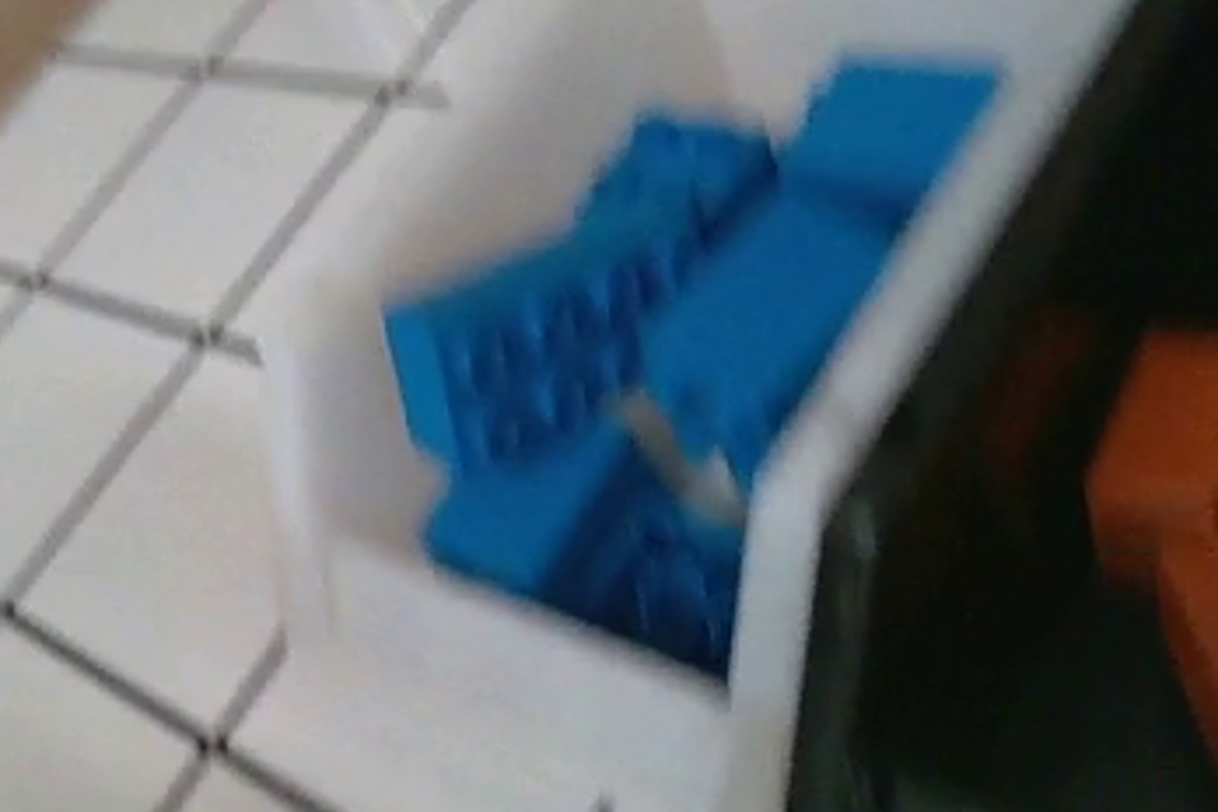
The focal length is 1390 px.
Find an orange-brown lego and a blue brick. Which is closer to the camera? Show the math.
Orange-brown lego: at (1198, 442), depth ≈ 21.5 cm
Blue brick: at (740, 348), depth ≈ 23.9 cm
Comparison: 21.5 < 23.9
Closer to the camera: orange-brown lego
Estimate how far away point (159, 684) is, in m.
0.35
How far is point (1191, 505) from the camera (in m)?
0.21
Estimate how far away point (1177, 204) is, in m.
0.22
